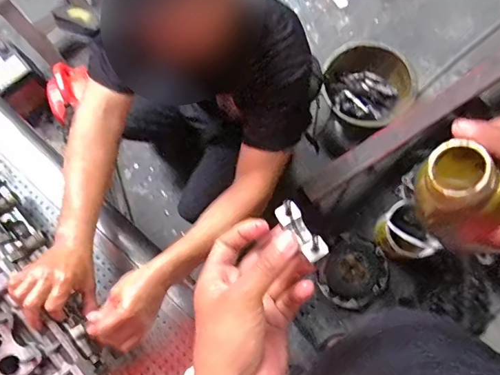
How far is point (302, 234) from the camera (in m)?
0.31
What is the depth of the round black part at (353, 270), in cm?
145.0
